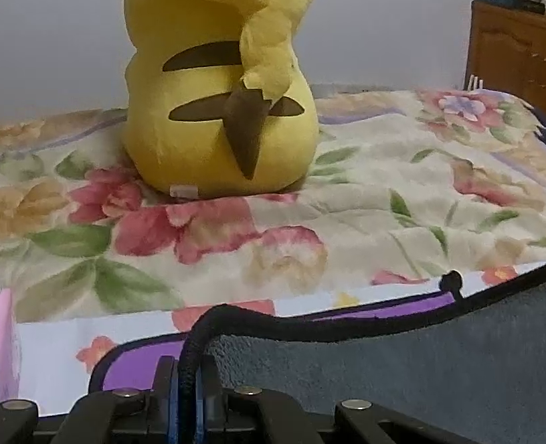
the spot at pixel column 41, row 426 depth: 8 cm
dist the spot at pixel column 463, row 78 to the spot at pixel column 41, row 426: 208 cm
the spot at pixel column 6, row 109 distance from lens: 136 cm
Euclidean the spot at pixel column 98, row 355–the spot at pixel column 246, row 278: 17 cm
